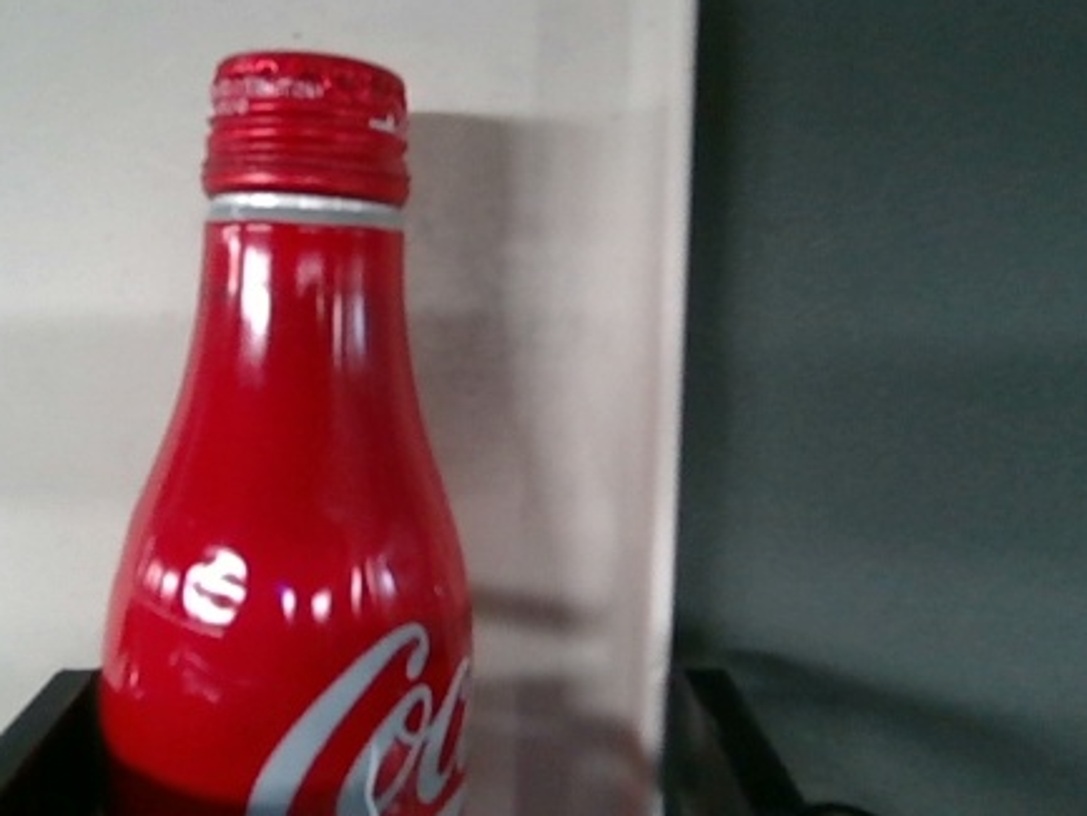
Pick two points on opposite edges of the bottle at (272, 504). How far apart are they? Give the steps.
Physical size ≈ 4.1 cm
Edge pixels: (139, 504), (445, 504)
Apparent size = 445 − 139 = 306 px
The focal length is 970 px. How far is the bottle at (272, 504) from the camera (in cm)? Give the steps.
Depth = focal length × physical size / apparent size = 970 × 4.1 / 306 = 13.0 cm
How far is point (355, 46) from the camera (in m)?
0.17
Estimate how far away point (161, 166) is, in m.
0.18
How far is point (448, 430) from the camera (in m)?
0.17
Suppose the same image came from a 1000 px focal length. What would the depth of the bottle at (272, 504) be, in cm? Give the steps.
Depth = focal length × physical size / apparent size = 1000 × 4.1 / 306 = 13.4 cm
